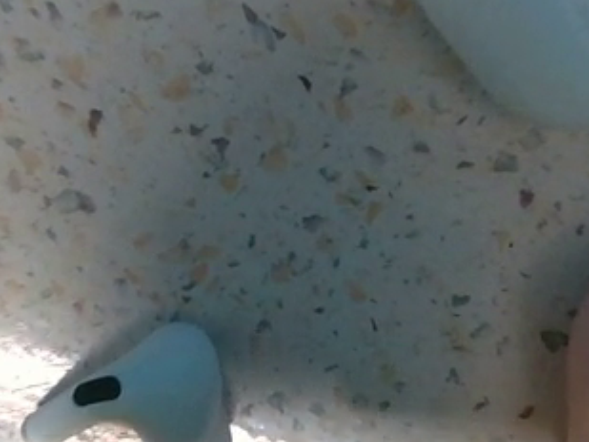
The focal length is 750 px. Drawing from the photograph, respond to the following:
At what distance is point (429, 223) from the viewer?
10.5cm

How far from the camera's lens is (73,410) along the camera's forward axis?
9.7cm

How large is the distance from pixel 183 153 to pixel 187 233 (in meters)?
0.011

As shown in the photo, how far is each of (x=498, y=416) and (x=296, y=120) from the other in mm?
52

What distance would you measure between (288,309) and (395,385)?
0.064ft

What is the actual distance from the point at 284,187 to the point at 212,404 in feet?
0.104

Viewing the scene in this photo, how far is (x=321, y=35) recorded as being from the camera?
0.327ft

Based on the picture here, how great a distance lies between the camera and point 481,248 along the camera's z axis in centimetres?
10.5

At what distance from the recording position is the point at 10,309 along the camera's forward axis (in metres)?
0.108

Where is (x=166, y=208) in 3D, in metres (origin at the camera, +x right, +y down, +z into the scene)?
(-0.018, -0.002, 0.104)

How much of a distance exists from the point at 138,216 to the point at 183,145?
1.2cm

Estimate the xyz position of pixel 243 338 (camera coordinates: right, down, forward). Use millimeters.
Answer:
(-8, 17, 108)

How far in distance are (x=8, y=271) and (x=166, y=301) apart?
0.024 meters

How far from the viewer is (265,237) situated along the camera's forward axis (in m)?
0.105

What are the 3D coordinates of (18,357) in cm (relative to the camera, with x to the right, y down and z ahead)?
(-4.2, 2.1, 10.9)

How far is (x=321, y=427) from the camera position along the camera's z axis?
0.365 ft

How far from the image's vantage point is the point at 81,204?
104 mm

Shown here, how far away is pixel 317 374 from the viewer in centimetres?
11.0
